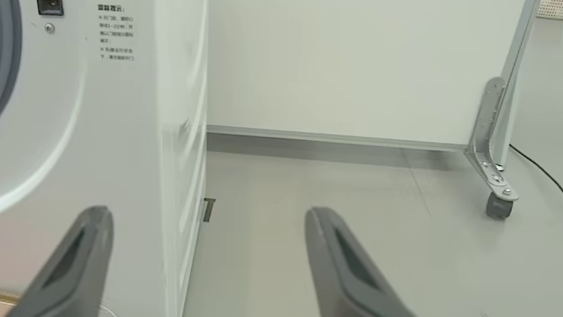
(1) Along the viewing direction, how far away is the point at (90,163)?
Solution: 427 millimetres
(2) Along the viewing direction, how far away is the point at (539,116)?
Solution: 1558 millimetres
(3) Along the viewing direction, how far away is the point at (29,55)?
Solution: 402 millimetres
